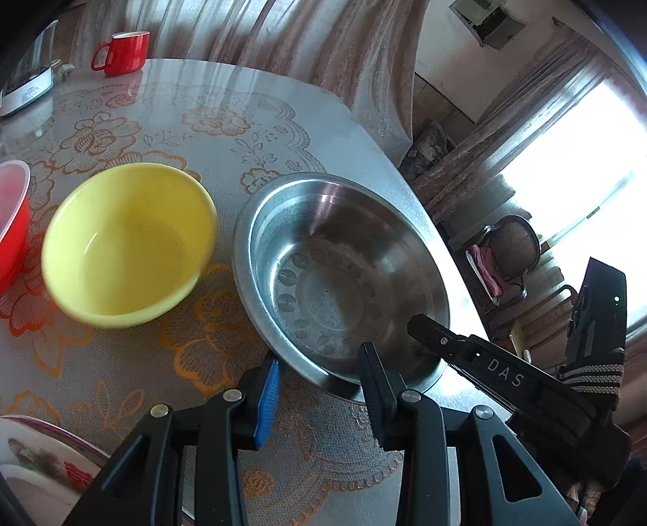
* **point <153, 243> depth (from camera):** 5.7in.
* **point <379, 417> camera depth:** 2.9in.
* **point <153, 243>–point <316, 143> distance:** 11.1in.
* **camera depth of point <316, 143>:** 13.0in.
* **estimated 3D distance, point <429, 354> to point <371, 333>:** 1.9in.
* **measured distance point <406, 354> to point <379, 417>:** 4.6in.
* **camera range to point <436, 133>:** 73.6in.
